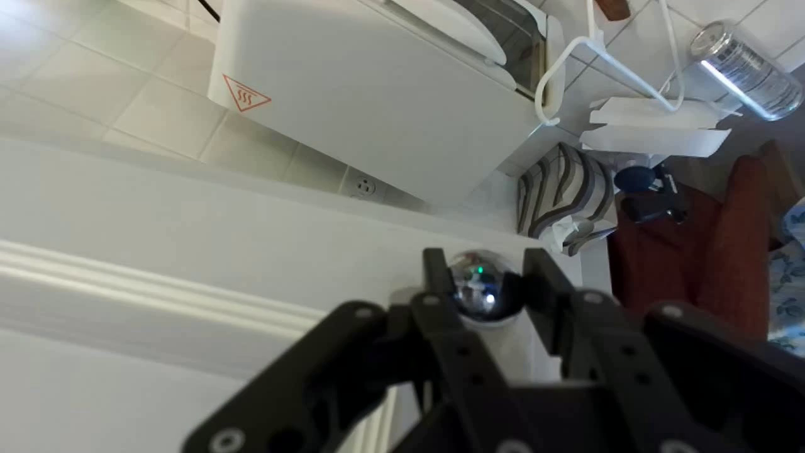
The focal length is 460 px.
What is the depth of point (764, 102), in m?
0.601
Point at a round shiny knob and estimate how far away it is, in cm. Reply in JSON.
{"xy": [479, 266], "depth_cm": 17.7}
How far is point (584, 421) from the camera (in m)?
0.086
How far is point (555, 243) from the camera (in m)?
0.751
